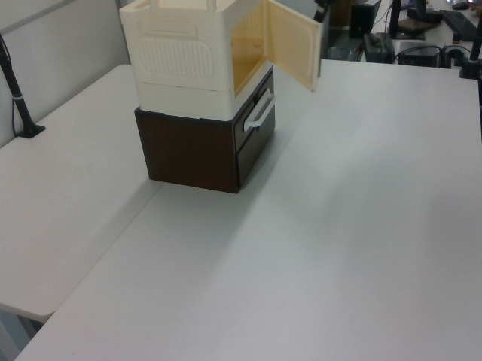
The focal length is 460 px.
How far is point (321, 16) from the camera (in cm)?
107.5
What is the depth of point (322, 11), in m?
1.068
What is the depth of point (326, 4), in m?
1.050
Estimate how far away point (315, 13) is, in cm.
107.4
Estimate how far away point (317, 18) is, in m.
1.077
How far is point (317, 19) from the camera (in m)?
1.086
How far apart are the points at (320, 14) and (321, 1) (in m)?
0.036
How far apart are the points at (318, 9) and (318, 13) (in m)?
0.008
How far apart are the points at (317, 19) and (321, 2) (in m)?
0.047
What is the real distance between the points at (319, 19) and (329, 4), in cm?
3.8
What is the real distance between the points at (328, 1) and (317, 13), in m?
0.036
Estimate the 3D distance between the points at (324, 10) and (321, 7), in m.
0.010
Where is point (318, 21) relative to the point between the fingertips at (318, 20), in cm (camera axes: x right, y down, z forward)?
0.0, 0.5, -0.8
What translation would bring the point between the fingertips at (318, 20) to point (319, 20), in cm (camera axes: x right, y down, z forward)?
0.2, 0.3, -1.0
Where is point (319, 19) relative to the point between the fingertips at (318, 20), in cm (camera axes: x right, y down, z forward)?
0.2, 0.2, -1.1
